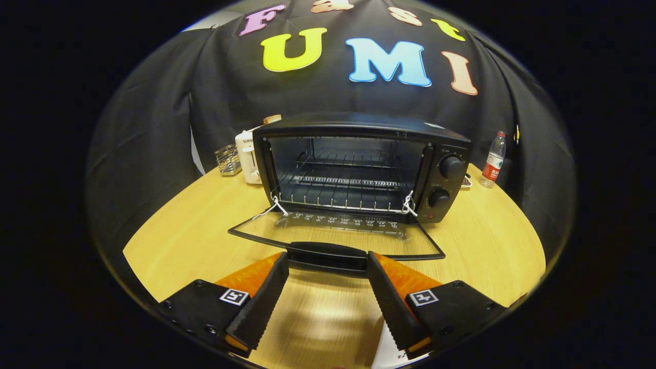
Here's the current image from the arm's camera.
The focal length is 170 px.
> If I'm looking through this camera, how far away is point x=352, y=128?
Approx. 7.9 in.
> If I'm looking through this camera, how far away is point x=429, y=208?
Approx. 10.1 in.
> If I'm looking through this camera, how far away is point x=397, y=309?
Approx. 2.4 in.
